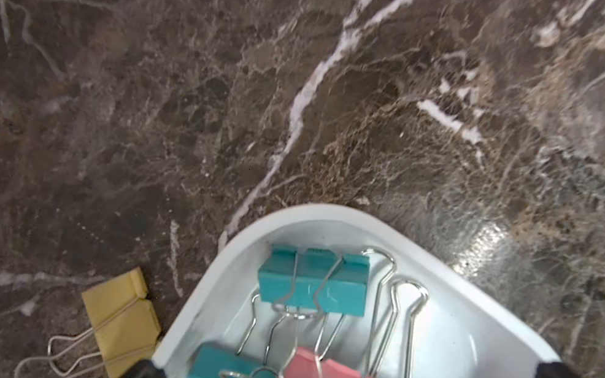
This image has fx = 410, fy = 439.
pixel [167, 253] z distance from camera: 23 centimetres
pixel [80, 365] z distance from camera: 24 centimetres
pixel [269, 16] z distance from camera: 22 centimetres
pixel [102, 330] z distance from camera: 22 centimetres
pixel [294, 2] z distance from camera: 22 centimetres
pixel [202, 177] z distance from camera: 23 centimetres
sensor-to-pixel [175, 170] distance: 23 centimetres
